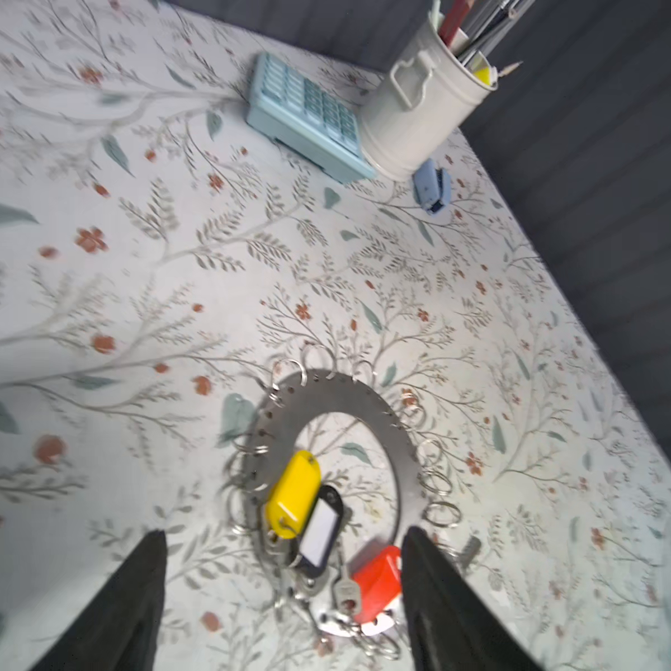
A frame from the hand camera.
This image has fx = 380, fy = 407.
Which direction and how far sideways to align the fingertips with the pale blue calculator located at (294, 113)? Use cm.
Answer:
1.6 centimetres to the right
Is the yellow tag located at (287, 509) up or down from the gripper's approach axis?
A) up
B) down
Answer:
B
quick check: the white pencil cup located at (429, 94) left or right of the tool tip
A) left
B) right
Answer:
B
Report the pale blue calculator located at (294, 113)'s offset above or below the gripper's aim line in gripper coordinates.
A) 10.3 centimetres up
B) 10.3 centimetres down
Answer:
A
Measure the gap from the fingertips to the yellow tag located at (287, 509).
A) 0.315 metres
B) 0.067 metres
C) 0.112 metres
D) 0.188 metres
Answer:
C
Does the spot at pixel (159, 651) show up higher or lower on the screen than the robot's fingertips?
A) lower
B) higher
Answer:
A
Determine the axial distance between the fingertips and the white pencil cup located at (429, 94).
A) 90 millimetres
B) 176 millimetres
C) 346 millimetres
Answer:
C
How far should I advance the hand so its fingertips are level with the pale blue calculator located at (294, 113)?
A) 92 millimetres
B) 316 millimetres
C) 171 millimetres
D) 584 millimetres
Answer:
B
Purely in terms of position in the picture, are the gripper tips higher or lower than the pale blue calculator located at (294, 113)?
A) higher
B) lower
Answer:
B
